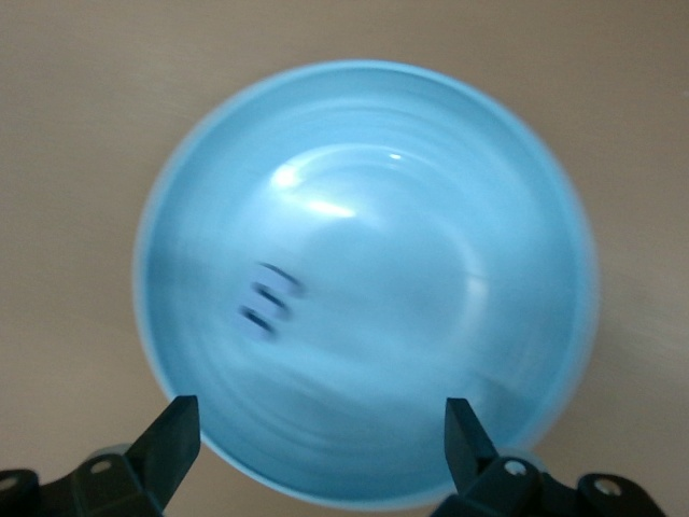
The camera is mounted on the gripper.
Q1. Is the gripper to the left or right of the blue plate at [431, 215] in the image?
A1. left

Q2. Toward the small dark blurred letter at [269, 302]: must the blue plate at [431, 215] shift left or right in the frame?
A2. left

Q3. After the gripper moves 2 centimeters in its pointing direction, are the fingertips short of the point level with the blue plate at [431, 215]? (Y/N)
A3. Y

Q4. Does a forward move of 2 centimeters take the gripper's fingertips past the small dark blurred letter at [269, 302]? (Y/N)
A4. N

